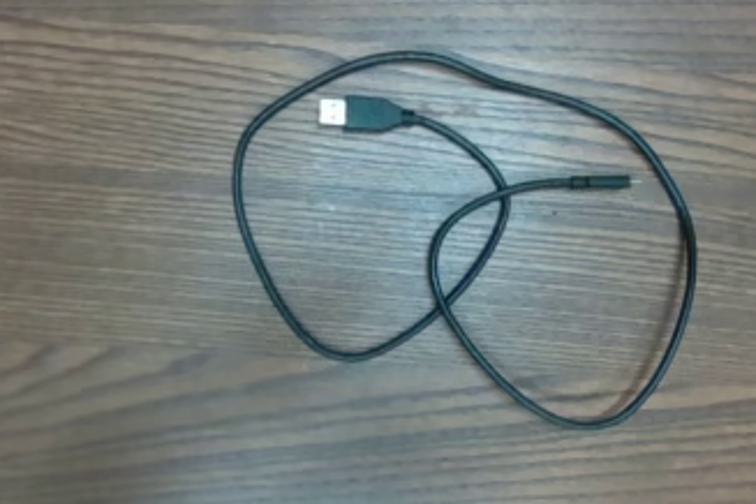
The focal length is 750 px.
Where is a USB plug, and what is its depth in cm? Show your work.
Pixel: (373, 114)
Edge pixels: (317, 113), (412, 113)
Apparent size = 412 − 317 = 95 px
Real size ≈ 4.8 cm
Depth = focal length × real size / apparent size = 750 × 4.8 / 95 = 37.9 cm
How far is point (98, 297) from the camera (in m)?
0.386
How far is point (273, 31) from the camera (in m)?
0.376
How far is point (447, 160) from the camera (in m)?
0.386
